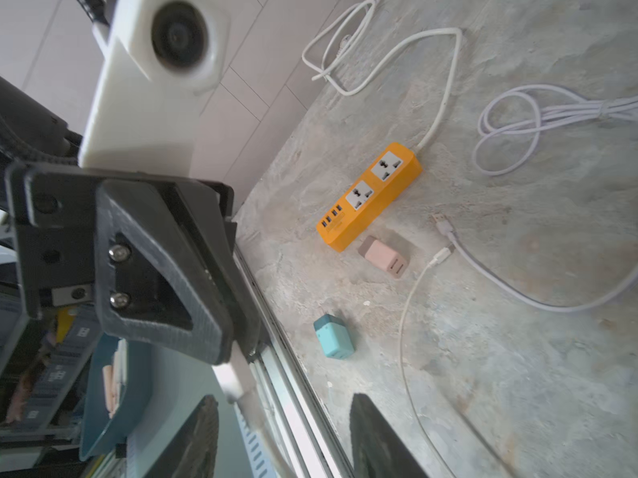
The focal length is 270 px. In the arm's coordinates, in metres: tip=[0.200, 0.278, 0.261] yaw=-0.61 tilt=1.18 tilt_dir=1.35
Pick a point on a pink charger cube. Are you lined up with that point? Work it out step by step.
Pink charger cube: at (383, 256)
Going straight down, the gripper lands at: (468, 425)
Gap right in the picture ≈ -0.030 m
Gap up in the picture ≈ 0.160 m
Picture right, in the arm's axes = (cos(yaw), sin(yaw)) = (cos(-0.61), sin(-0.61)) = (0.820, -0.573)
Picture up, in the arm's axes = (-sin(yaw), cos(yaw)) = (0.573, 0.820)
Move = gap right * picture right + gap up * picture up = -0.030 * (0.820, -0.573) + 0.160 * (0.573, 0.820) = (0.067, 0.148) m
Target = tip + move = (0.200, 0.278) + (0.067, 0.148) = (0.267, 0.426) m
Distance to move = sqrt(0.067^2 + 0.148^2) = 0.162 m
Lined up (within 0.02 m)? 0.162 >= 0.02, so no
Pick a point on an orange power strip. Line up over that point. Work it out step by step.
Orange power strip: at (369, 196)
Going straight down, the gripper lands at: (468, 425)
Gap right in the picture ≈ -0.034 m
Gap up in the picture ≈ 0.256 m
Picture right, in the arm's axes = (cos(yaw), sin(yaw)) = (cos(-0.61), sin(-0.61)) = (0.820, -0.573)
Picture up, in the arm's axes = (-sin(yaw), cos(yaw)) = (0.573, 0.820)
Move = gap right * picture right + gap up * picture up = -0.034 * (0.820, -0.573) + 0.256 * (0.573, 0.820) = (0.119, 0.229) m
Target = tip + move = (0.200, 0.278) + (0.119, 0.229) = (0.319, 0.507) m
Distance to move = sqrt(0.119^2 + 0.229^2) = 0.258 m
Already lined up (within 0.02 m)? 0.258 >= 0.02, so no
